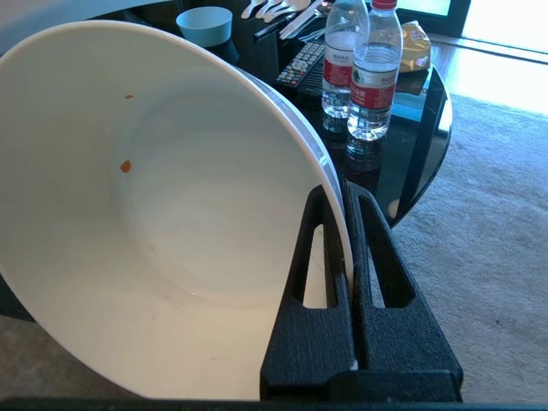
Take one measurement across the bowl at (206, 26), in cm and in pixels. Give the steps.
True span ≈ 10.7 cm
Edges: (178, 26), (230, 26)
Span in the image = 230 − 178 = 52 px
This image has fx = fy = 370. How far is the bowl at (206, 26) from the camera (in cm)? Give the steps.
Depth = focal length × true span / span in the image = 370 × 10.7 / 52 = 76.1 cm
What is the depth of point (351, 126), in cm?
56.5
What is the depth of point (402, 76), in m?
0.693
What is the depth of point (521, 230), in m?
1.016
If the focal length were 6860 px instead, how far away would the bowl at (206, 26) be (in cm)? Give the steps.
Depth = focal length × true span / span in the image = 6860 × 10.7 / 52 = 1411.6 cm
